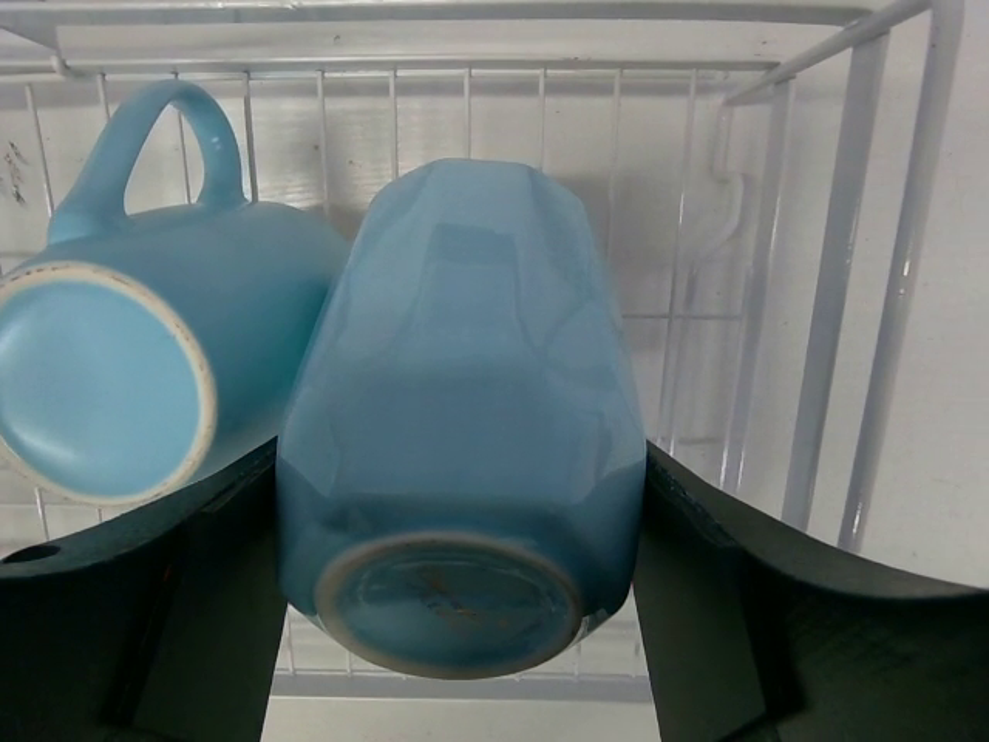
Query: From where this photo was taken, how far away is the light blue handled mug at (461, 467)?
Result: around 9.6 cm
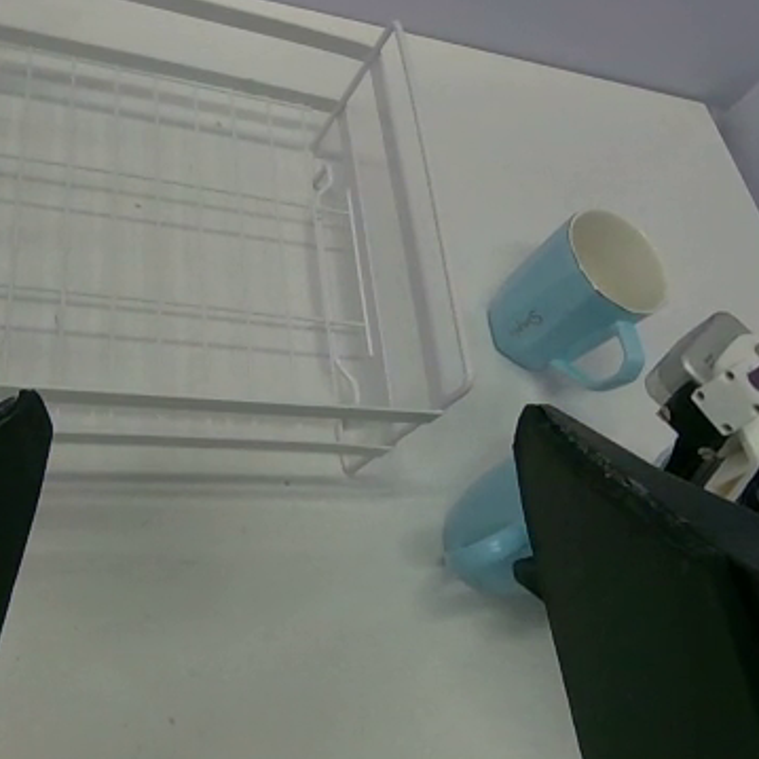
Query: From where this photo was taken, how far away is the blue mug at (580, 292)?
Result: around 52.7 cm
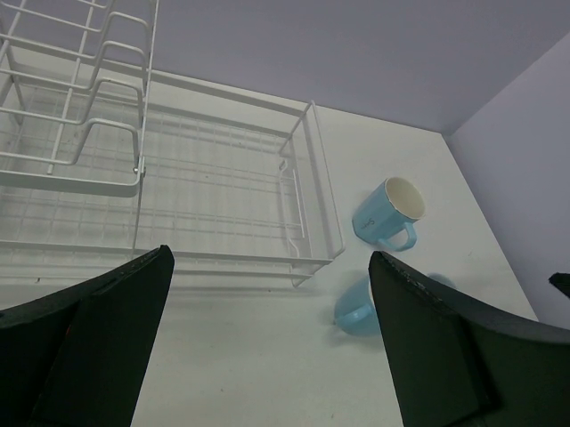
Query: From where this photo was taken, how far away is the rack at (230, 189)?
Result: around 55.8 cm
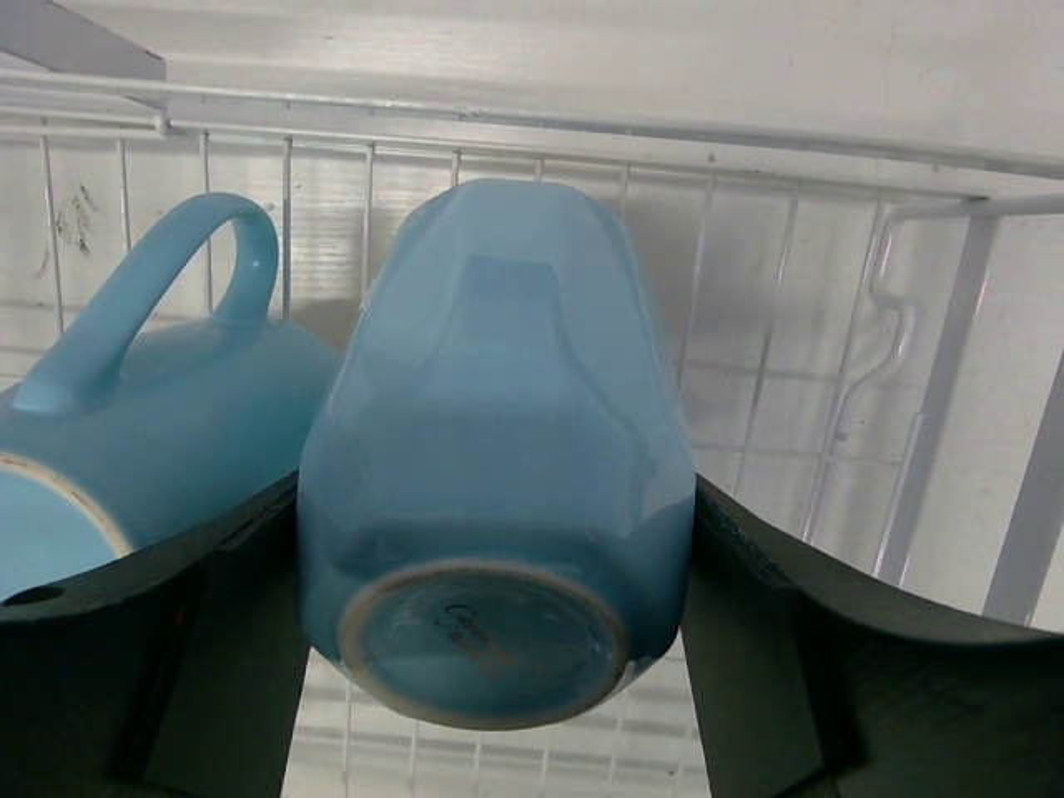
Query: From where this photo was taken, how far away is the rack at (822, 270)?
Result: around 24.5 cm
